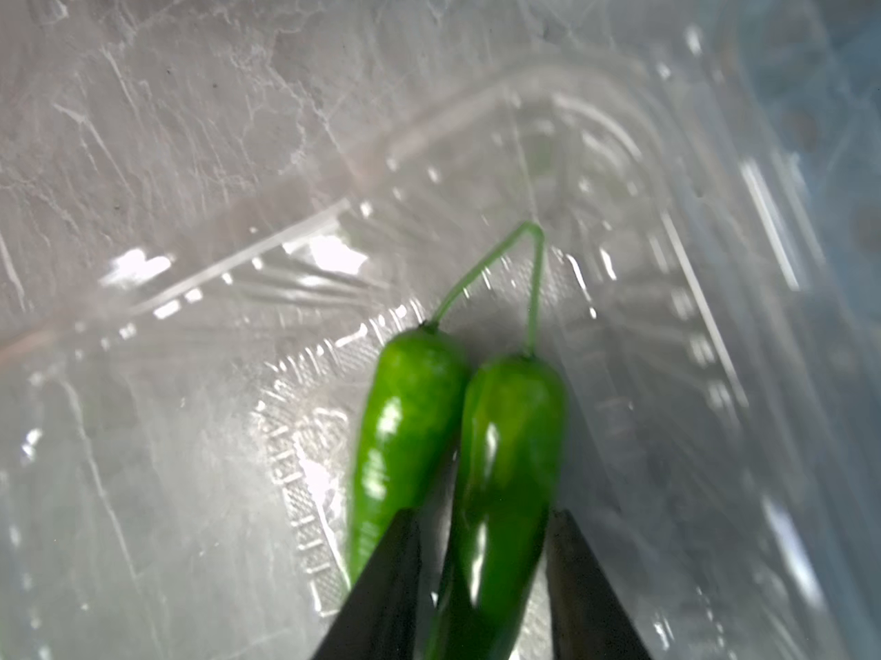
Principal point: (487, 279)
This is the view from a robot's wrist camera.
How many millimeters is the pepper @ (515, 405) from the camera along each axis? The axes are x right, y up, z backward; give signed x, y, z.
(7, -27, -99)

